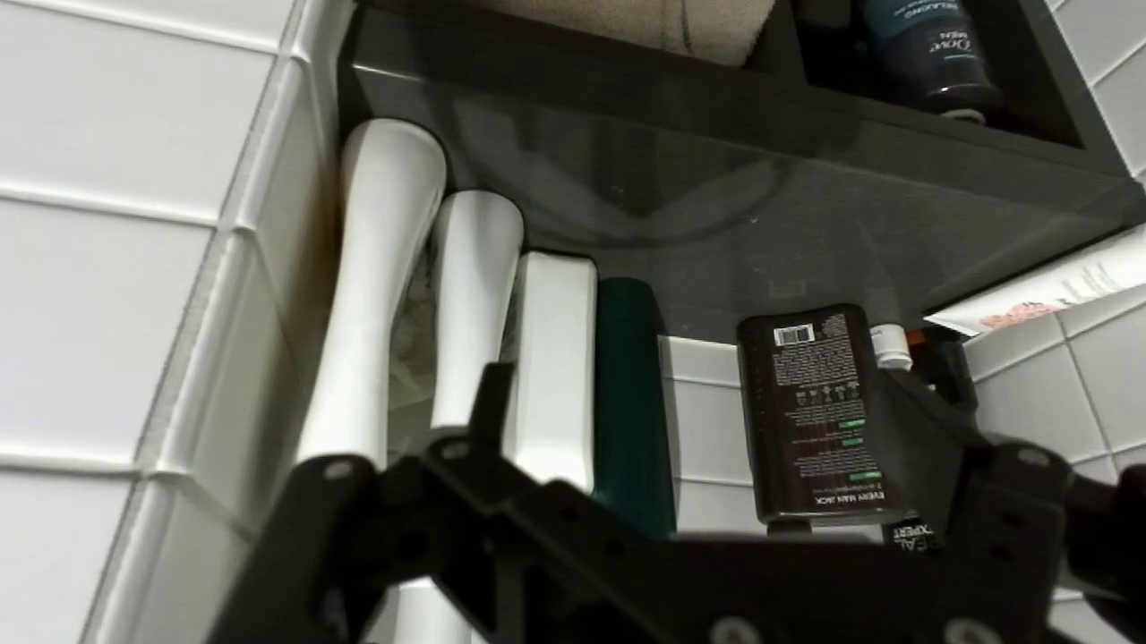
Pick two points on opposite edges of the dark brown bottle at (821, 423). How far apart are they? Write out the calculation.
Real span ≈ 13.4 cm
Edge pixels: (805, 311), (835, 520)
Span in the image = √((835 - 805)² + (520 - 311)²) = 211 px
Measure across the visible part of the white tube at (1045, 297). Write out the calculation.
Real span ≈ 2.7 cm
Edge pixels: (1035, 271), (1052, 312)
Span in the image = √((1052 - 1035)² + (312 - 271)²) = 44 px
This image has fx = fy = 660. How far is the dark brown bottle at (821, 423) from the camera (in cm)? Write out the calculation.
Distance = focal length × real span / span in the image = 660 × 13.4 / 211 = 41.9 cm
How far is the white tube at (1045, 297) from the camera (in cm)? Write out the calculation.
Distance = focal length × real span / span in the image = 660 × 2.7 / 44 = 40.5 cm
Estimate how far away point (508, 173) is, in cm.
32.8
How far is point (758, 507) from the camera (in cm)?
41.3
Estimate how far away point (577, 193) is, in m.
0.340
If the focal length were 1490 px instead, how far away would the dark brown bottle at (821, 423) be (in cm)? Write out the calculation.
Distance = focal length × real span / span in the image = 1490 × 13.4 / 211 = 94.6 cm
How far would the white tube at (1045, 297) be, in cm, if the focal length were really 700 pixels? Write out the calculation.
Distance = focal length × real span / span in the image = 700 × 2.7 / 44 = 43.0 cm
